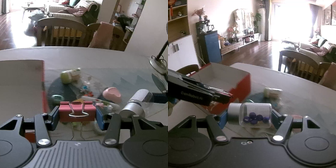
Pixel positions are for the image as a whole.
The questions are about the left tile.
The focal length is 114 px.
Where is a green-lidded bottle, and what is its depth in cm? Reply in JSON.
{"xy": [70, 75], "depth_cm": 39.8}
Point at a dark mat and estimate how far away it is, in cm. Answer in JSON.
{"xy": [60, 89], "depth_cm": 39.8}
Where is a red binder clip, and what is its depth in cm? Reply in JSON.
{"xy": [77, 111], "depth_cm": 14.8}
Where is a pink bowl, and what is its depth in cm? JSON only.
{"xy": [112, 94], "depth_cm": 40.3}
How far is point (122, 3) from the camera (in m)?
4.004
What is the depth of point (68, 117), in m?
0.146
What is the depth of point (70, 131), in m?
0.300
